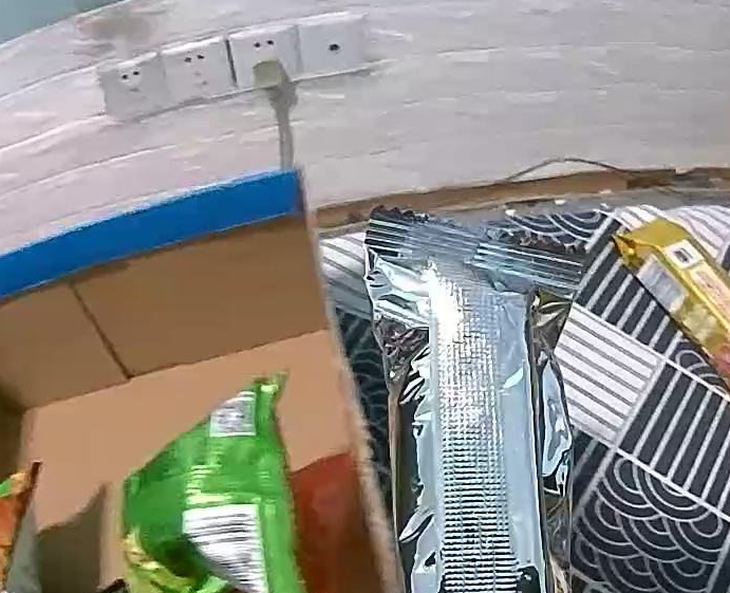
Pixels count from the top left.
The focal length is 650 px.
estimated depth of the point at (58, 180) (m) = 0.869
the point at (498, 196) or the point at (553, 506) farther away = point at (498, 196)
measured depth of the point at (54, 525) (m) = 0.309
the point at (263, 229) depth value (m) = 0.309
the point at (699, 248) z-depth (m) = 0.346
estimated 3D distance, the point at (49, 195) to the point at (498, 196) (m) = 0.684
the point at (49, 195) depth value (m) = 0.882
